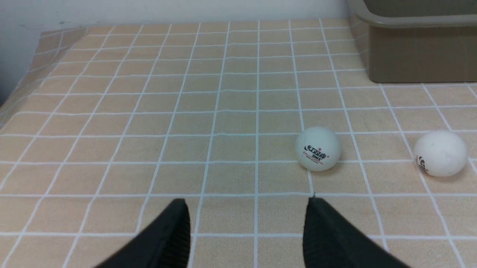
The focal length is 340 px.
[request] Depth to the gridded cloth, please. Measure in cm. Number only.
[reply] 37.6
[request] How wide must the gripper open to fit around the ball @ 317,143 in cm? Number only.
[reply] 3.9
[request] please estimate depth for the ball @ 317,143
Measure in cm. Number only.
[reply] 28.9
